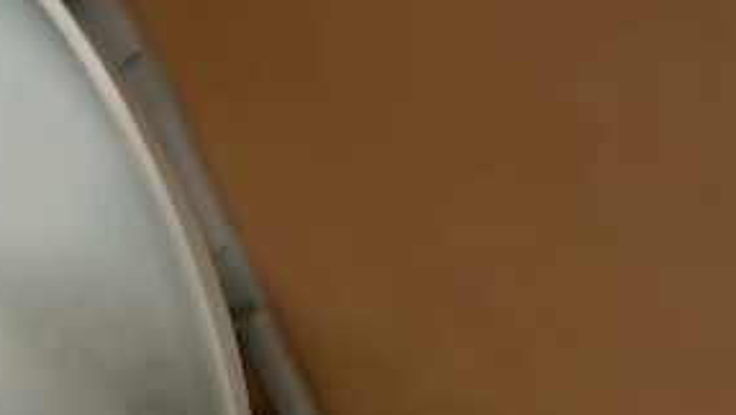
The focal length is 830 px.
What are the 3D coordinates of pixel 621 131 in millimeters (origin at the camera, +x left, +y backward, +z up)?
(-73, -259, 22)

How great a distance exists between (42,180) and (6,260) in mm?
14

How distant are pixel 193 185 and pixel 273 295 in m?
0.058

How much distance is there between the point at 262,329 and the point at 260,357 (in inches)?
0.46

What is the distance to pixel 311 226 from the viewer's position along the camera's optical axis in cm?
32.5

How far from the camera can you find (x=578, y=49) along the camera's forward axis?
0.262 meters

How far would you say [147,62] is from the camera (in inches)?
13.82

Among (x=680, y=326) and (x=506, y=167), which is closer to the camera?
(x=680, y=326)

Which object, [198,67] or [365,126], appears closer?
[365,126]

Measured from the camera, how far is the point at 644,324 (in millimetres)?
264

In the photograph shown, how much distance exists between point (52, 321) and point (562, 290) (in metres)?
0.195

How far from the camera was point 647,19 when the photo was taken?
251mm

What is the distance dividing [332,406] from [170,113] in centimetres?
14.0

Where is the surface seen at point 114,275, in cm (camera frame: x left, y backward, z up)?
(3.4, -10.7, -0.9)

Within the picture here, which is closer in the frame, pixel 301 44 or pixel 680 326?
pixel 680 326

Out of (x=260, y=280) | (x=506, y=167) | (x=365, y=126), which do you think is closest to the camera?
(x=506, y=167)

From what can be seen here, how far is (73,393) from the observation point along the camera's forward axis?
0.368 feet

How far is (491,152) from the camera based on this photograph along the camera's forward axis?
281 mm

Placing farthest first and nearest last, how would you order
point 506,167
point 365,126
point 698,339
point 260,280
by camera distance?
point 260,280 → point 365,126 → point 506,167 → point 698,339

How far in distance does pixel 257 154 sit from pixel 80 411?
22.7 centimetres

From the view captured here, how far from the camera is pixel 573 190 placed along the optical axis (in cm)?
26.9

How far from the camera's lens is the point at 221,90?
0.339m

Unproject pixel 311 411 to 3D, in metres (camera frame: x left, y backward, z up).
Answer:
(0.024, -0.335, -0.082)
